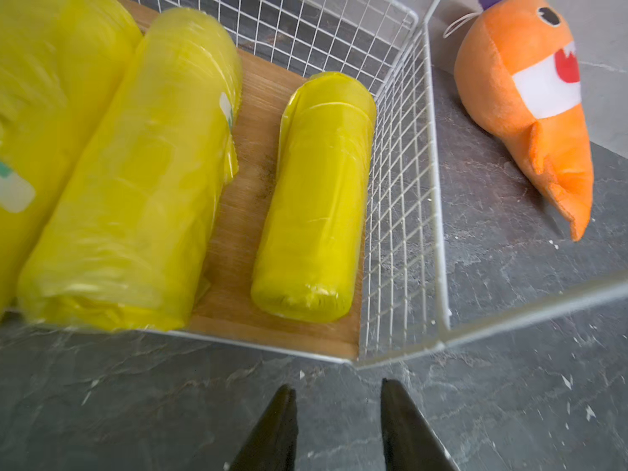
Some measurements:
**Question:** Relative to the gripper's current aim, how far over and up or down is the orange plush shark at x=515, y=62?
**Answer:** Right by 158 millimeters, then up by 108 millimeters

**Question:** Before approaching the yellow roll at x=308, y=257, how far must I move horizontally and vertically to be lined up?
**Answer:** Left by 13 millimeters, then up by 32 millimeters

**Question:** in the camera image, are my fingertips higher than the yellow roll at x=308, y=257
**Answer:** No

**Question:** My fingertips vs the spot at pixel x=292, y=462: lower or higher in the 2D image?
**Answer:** Higher

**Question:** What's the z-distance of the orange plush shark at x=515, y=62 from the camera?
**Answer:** 253 millimeters

